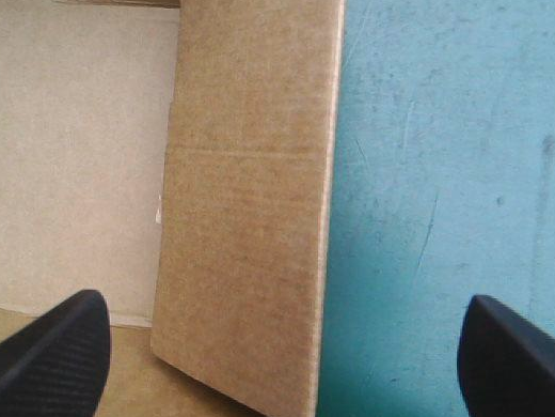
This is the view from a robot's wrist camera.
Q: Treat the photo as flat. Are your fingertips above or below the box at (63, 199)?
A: Below
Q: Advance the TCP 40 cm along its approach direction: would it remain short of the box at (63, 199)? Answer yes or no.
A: No
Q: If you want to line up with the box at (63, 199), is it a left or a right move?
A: Left
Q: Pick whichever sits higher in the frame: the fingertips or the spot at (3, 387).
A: The fingertips
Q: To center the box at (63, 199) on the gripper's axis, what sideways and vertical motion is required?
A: Left 12.3 cm, down 3.5 cm
